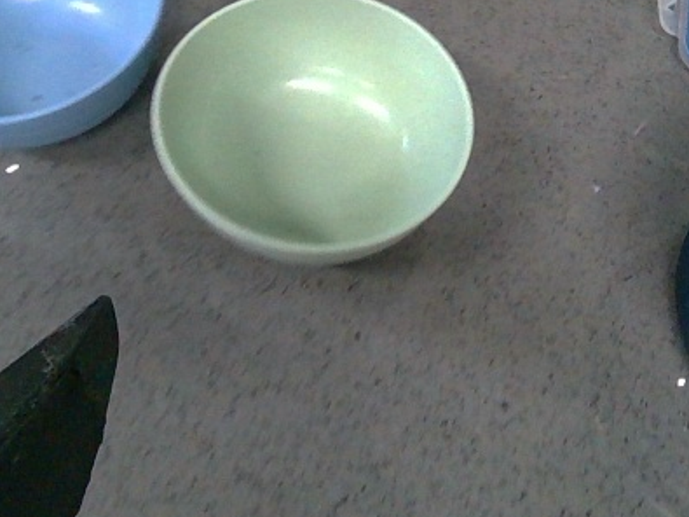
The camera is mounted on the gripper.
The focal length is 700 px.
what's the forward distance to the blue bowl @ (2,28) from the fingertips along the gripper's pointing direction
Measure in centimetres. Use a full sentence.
Measured along the approach axis, the fingertips are short of the blue bowl @ (2,28) by 26.6 centimetres.
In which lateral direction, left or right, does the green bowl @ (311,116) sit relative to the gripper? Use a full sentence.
To center on the green bowl @ (311,116), the arm must translate left.
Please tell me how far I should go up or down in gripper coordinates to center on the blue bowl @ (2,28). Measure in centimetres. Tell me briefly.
Shift 5.0 centimetres down.
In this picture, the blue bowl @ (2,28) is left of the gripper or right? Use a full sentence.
To bring the tool in line with the blue bowl @ (2,28), nudge it left.
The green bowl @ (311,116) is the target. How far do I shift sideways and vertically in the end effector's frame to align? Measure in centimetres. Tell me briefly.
Go 2.0 centimetres to the left and 8.8 centimetres down.
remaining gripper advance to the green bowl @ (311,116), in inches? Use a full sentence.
Projected onto the approach axis, the distance from the fingertips to the green bowl @ (311,116) comes to 9.5 inches.
